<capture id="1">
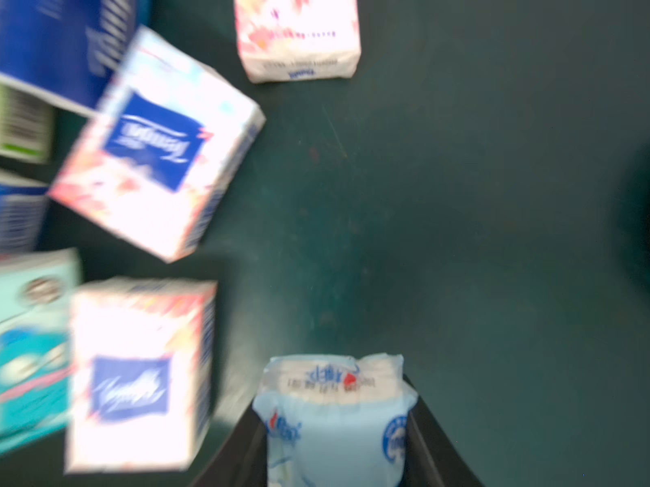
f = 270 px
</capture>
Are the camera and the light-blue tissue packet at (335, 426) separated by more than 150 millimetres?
nope

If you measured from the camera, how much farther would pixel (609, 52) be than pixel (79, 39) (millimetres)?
79

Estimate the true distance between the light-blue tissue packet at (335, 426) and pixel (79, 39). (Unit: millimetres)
150

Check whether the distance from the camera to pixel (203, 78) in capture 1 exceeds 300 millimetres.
nope

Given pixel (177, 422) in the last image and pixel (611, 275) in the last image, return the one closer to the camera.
pixel (177, 422) in the last image

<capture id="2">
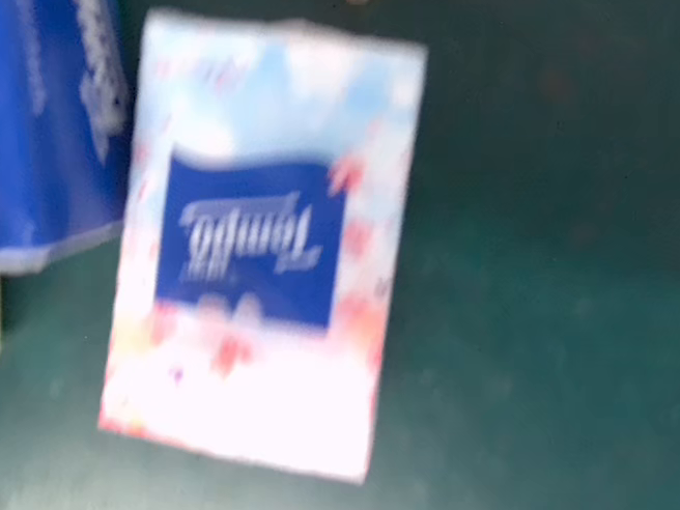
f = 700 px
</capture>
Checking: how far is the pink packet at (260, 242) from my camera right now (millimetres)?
128

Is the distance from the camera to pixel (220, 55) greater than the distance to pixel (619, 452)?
nope

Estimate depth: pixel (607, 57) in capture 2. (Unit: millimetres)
158

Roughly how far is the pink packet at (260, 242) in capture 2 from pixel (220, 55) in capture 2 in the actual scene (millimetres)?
33

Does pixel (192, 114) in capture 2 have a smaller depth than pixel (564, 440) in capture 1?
yep

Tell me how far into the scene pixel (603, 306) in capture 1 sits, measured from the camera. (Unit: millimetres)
191

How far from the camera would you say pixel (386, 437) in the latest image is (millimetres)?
166

